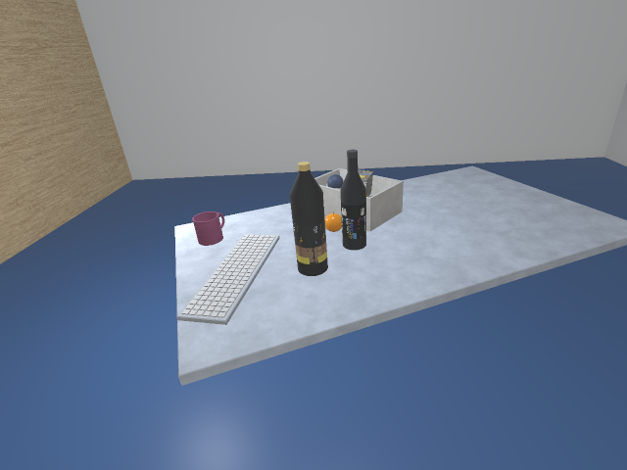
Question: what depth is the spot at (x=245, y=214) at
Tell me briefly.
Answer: The spot at (x=245, y=214) has a depth from the camera of 1.43 meters.

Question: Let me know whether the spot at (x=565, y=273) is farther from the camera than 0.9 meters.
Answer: yes

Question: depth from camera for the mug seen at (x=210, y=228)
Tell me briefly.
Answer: The mug seen at (x=210, y=228) has a depth from the camera of 1.20 meters.

